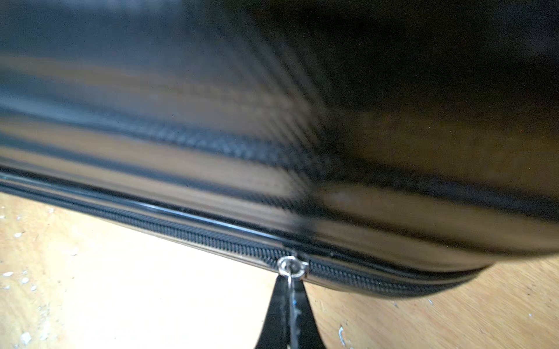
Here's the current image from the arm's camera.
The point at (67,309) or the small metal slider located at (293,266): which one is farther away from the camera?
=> The point at (67,309).
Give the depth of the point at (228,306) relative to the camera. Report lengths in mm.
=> 164 mm.
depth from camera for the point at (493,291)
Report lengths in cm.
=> 17.0 cm.
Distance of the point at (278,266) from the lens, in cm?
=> 10.0 cm.
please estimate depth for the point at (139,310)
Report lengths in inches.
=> 6.5 in.
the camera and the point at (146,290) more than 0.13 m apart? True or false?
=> True.
